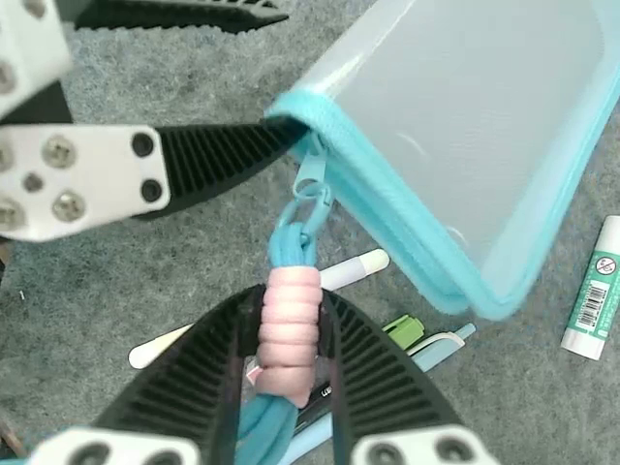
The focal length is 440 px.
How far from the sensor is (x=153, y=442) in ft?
0.239

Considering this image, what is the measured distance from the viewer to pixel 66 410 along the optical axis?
223 millimetres

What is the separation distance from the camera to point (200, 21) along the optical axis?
0.432ft

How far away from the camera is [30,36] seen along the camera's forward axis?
0.073 meters

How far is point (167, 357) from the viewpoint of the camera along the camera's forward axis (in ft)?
0.313

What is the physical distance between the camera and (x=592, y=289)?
0.812 ft

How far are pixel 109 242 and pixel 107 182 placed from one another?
5.71 inches

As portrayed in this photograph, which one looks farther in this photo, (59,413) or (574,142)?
(574,142)

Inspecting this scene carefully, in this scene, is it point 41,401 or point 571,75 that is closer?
point 41,401

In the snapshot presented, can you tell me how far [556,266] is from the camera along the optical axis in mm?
257

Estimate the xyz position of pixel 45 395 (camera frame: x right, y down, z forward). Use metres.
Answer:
(-0.139, 0.083, 0.221)

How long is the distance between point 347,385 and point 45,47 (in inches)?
3.37

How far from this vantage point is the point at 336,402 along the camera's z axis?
91 mm

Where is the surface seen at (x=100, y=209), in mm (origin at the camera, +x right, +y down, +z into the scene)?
(-46, -5, 91)

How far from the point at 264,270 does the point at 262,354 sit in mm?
118

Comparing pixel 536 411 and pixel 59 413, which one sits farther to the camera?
pixel 536 411

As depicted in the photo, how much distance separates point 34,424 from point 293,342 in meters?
0.186
